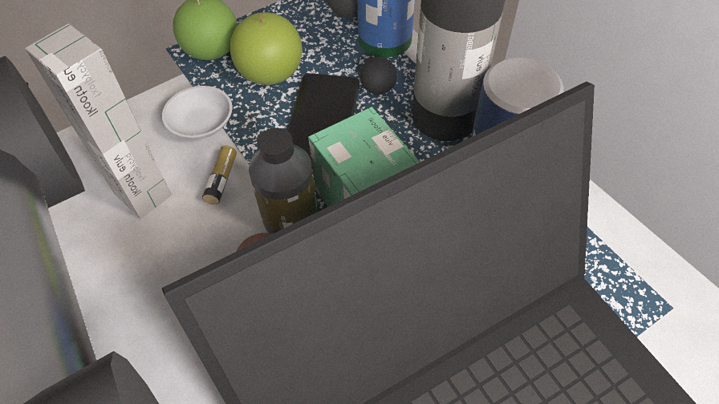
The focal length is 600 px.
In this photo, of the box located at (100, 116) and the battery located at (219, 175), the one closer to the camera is the box.
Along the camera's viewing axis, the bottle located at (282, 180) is 52.4 centimeters out.
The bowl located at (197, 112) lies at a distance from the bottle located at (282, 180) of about 21.8 centimeters.
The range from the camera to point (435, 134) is 65.7 centimeters.
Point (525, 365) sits 50.6 centimeters from the camera.
